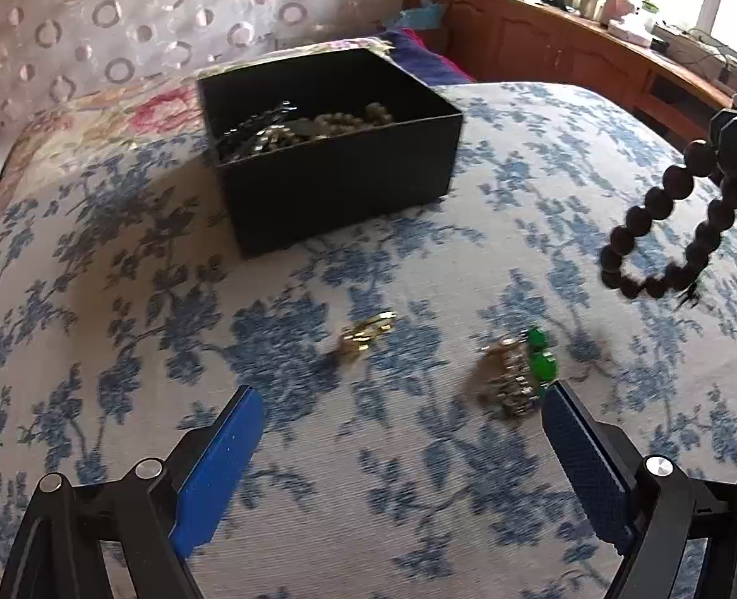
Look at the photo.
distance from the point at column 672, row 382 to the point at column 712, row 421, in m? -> 0.036 meters
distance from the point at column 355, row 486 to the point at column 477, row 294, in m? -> 0.107 meters
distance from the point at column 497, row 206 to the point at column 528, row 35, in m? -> 1.520 meters
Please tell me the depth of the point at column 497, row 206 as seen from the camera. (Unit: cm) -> 22.5 centimeters
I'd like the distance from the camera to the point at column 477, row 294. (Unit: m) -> 0.184 meters
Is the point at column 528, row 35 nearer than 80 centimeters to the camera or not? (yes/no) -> no
